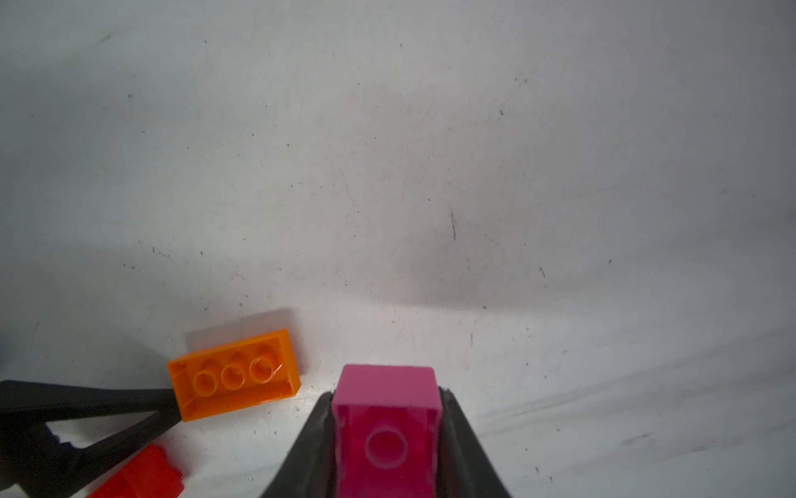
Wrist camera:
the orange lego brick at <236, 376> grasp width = 3.3 cm
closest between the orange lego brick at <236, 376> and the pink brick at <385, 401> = the pink brick
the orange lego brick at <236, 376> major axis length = 6.4 cm
